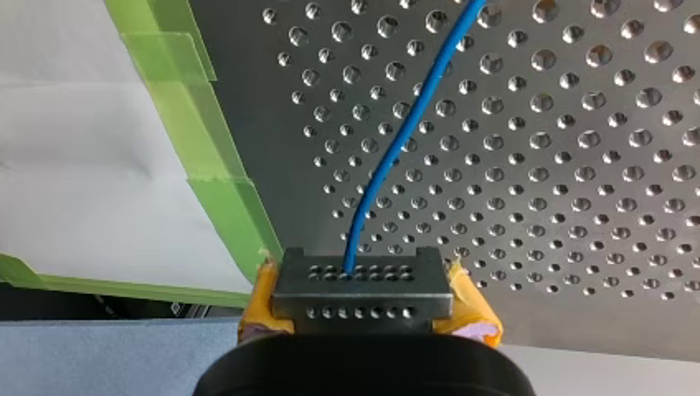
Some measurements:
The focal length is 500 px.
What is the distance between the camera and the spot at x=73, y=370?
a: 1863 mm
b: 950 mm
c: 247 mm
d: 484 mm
d

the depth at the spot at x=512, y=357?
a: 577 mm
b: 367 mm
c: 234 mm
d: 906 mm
b

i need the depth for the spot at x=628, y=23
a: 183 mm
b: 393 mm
a

